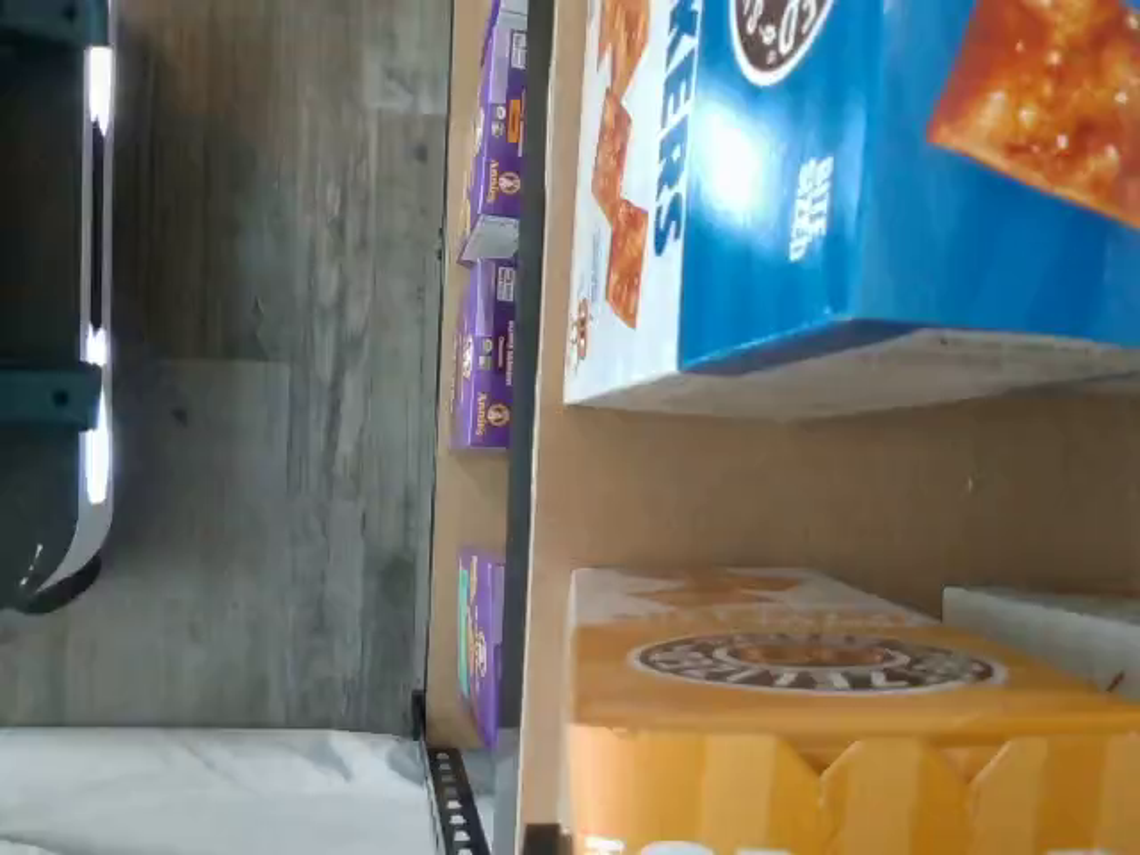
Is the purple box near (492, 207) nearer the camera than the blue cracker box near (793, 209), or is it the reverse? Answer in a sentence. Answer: The blue cracker box is in front.
